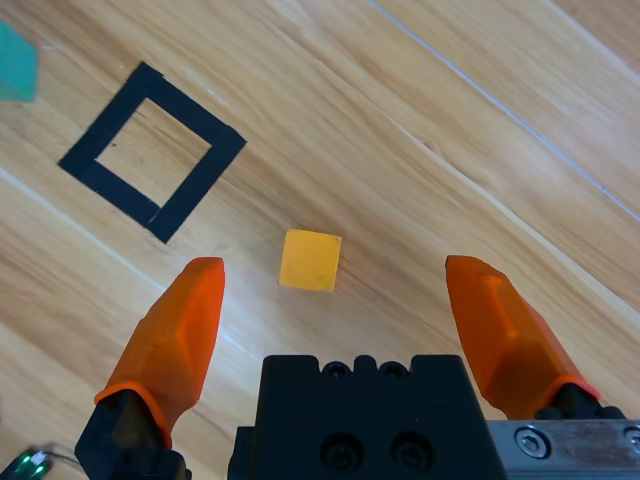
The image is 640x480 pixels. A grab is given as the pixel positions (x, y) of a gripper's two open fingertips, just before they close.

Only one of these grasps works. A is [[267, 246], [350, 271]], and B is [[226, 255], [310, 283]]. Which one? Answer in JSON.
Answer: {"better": "A", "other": "finger_hits_object"}

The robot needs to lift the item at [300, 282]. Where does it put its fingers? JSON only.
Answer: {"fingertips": [[268, 254], [348, 266]]}

